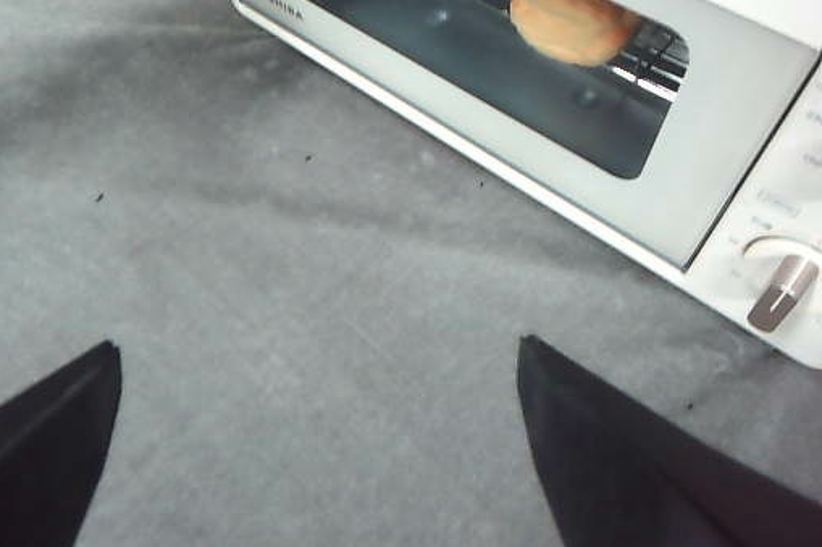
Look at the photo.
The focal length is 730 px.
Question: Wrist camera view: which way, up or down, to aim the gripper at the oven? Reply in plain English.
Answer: Move up in the image.

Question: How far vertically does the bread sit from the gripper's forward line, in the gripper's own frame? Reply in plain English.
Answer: Around 2.8 cm up, I think.

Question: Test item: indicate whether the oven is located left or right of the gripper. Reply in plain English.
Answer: The answer is right.

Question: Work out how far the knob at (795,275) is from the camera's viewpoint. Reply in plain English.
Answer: Estimated at 25.7 cm.

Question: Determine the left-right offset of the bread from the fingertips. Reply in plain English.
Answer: Maybe 10.0 cm to the right.

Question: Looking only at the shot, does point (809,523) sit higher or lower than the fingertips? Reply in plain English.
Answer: Point (809,523) is lower in the shot.

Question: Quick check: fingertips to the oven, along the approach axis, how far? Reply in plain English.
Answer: Looks like 19.5 cm.

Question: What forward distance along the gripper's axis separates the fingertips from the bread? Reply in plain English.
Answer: Roughly 20.2 cm ahead of the tips.

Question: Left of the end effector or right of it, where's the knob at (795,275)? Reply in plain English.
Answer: Hmm, right.

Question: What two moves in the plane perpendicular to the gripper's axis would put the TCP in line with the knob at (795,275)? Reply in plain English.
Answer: Move 16.7 cm to the right and 4.9 cm down.

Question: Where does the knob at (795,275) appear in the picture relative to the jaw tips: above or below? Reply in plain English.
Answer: The knob at (795,275) appears above the jaw tips in the picture.

